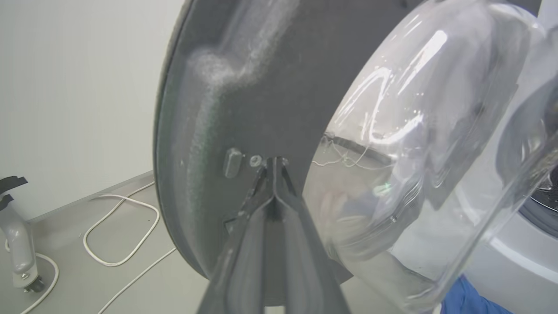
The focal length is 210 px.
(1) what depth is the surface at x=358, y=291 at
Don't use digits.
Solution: five hundred sixty-one millimetres
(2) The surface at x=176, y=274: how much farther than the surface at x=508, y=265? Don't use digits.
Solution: one hundred seventy-six millimetres
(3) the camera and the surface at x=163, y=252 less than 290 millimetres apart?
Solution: no
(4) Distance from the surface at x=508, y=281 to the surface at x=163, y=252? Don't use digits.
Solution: eight hundred fifty millimetres
